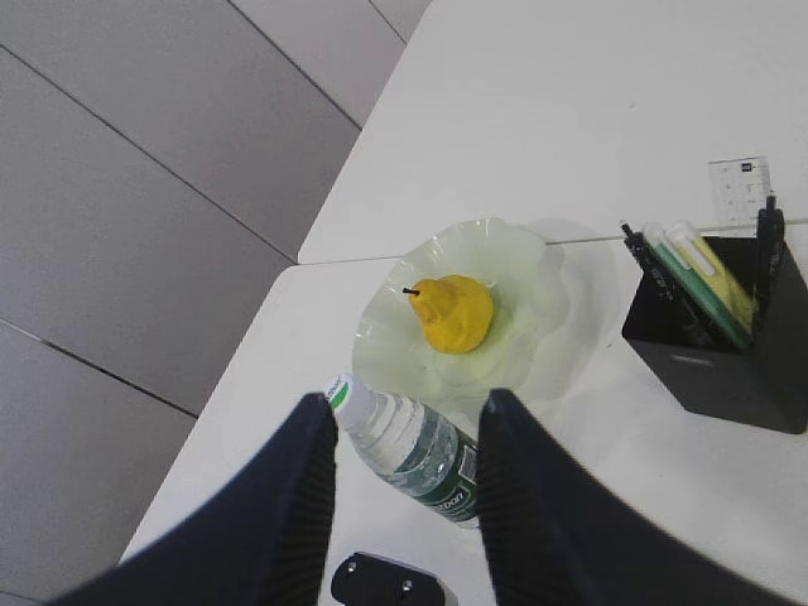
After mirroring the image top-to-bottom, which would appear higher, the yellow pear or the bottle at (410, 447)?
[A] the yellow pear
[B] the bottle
B
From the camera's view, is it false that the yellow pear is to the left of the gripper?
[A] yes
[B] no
A
